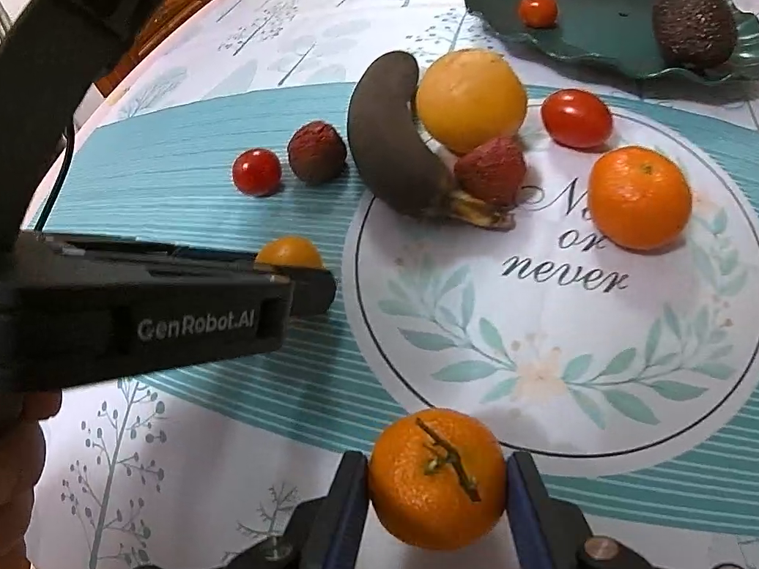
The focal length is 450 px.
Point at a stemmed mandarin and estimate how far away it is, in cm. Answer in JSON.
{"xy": [438, 479], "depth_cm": 10.4}
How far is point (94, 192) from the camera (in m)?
0.284
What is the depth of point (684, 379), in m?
0.153
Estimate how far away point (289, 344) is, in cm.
18.7
